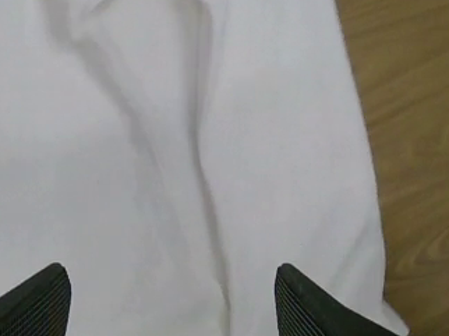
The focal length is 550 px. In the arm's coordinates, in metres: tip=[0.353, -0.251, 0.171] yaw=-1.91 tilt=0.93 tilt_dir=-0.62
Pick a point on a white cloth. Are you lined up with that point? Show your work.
White cloth: pixel (102, 52)
Going straight down, the gripper lands at: (80, 243)
Offset right in the picture ≈ 0.011 m
Offset up in the picture ≈ 0.103 m
Picture right, in the arm's axes = (cos(yaw), sin(yaw)) = (cos(-1.91), sin(-1.91)) = (-0.333, -0.943)
Picture up, in the arm's axes = (-sin(yaw), cos(yaw)) = (0.943, -0.333)
Move = offset right × picture right + offset up × picture up = 0.011 × (-0.333, -0.943) + 0.103 × (0.943, -0.333) = (0.093, -0.045) m
New position = tip + move = (0.353, -0.251) + (0.093, -0.045) = (0.446, -0.296) m
Length of the move = √(0.093² + (-0.045)²) = 0.103 m
Lined up (within 0.02 m)? 0.103 ≥ 0.02, so no
